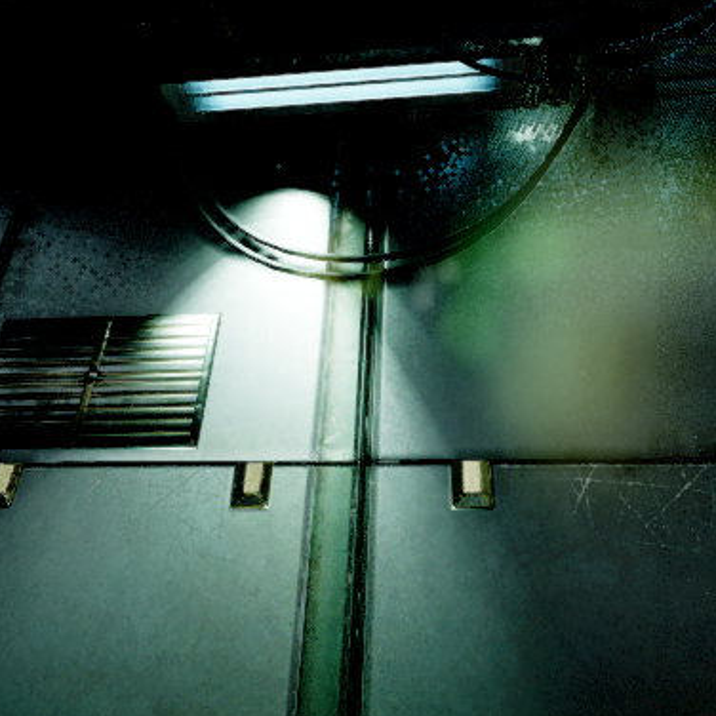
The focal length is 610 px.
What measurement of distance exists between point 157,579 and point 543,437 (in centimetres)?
144

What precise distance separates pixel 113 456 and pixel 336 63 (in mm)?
1849

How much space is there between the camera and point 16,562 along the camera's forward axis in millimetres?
2385

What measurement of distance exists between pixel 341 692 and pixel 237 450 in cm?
87

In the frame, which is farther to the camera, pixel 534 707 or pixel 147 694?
pixel 147 694

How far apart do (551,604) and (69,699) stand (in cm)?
158

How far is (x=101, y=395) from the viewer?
101 inches

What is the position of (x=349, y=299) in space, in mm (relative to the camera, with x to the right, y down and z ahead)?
(-33, -254, 2564)

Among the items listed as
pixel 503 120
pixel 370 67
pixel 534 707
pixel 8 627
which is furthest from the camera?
pixel 503 120

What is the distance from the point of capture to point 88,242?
2924 millimetres

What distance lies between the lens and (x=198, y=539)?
230cm

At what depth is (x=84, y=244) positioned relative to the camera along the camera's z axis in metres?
2.92

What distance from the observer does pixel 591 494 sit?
2113 millimetres

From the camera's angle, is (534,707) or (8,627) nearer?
(534,707)

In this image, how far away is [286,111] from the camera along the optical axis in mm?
2841

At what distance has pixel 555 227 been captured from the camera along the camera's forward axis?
8.30 ft

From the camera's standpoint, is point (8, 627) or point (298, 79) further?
point (298, 79)

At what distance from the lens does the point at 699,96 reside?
2.64 metres

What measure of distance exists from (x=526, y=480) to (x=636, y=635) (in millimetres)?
547

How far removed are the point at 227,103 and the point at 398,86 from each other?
820mm

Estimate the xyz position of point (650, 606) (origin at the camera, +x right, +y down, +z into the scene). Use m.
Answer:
(0.92, 0.77, 1.96)

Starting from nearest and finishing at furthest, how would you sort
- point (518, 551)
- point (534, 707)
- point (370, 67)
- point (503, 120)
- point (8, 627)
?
point (534, 707)
point (518, 551)
point (8, 627)
point (370, 67)
point (503, 120)

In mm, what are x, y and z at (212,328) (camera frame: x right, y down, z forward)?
(-606, -136, 2602)
